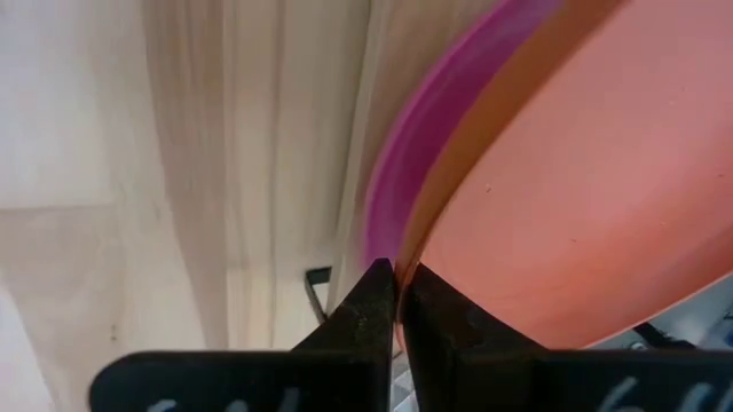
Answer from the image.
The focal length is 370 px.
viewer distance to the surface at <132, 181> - 6.6 inches
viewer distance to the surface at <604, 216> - 5.9 inches
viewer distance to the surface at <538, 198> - 5.1 inches
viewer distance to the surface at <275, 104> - 6.9 inches
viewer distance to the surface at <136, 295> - 7.9 inches
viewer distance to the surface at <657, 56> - 4.1 inches
